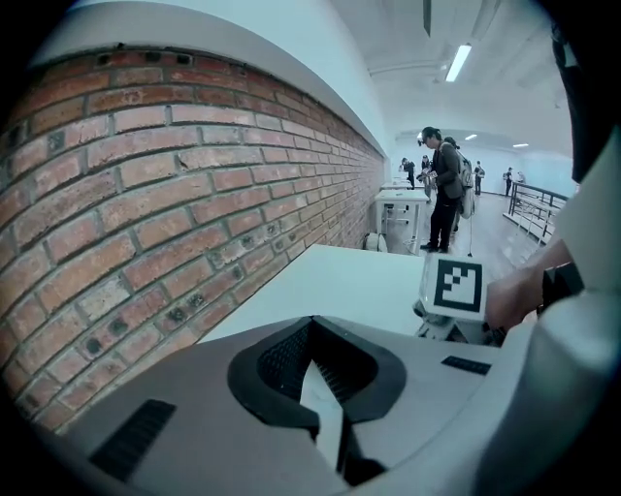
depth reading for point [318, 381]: 19.9 cm
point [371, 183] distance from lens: 182.5 cm
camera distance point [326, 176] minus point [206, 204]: 46.1 cm
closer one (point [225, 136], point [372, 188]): point [225, 136]
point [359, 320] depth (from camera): 30.5 cm
